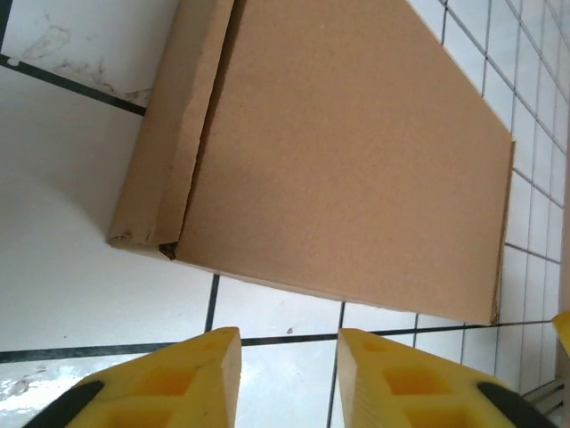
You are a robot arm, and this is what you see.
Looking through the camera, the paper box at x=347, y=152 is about 15.4 cm away.
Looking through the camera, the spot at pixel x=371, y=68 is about 16.5 cm away.
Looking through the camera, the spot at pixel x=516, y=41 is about 45.8 cm away.
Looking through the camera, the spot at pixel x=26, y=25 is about 12.2 cm away.
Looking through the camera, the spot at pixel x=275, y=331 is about 19.6 cm away.
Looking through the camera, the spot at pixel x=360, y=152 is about 15.9 cm away.
